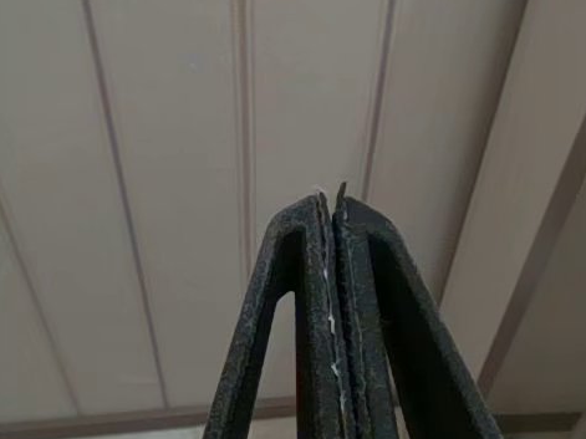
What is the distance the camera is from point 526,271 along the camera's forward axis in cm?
67.6

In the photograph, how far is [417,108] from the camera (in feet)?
2.448

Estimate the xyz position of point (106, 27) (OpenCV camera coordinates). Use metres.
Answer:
(-0.149, -0.150, 0.640)

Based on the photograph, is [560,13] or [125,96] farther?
[125,96]

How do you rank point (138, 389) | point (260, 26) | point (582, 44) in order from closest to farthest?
point (582, 44) < point (260, 26) < point (138, 389)

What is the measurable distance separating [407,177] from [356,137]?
0.268 feet

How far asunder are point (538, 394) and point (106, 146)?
70.6cm

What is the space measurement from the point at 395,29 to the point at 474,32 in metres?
0.068

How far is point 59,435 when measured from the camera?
110.7cm

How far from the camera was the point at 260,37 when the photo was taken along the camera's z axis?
0.667 meters

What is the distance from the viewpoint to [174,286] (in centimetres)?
90.4

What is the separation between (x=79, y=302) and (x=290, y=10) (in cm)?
43.3

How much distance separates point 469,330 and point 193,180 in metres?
0.323

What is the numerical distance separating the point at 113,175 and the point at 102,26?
0.549ft

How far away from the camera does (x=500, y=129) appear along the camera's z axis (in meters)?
0.719

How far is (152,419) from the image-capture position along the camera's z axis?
1119 mm

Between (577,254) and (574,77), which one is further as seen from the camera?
(577,254)

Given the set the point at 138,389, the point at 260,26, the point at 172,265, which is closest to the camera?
the point at 260,26

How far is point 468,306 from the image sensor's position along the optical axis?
858 mm

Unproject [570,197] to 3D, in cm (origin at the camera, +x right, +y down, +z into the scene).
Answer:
(19.6, -1.6, 59.2)

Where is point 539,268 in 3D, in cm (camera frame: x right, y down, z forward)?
(19.8, 4.0, 67.0)

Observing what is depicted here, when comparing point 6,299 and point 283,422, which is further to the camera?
point 283,422

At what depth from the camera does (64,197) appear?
2.545 ft
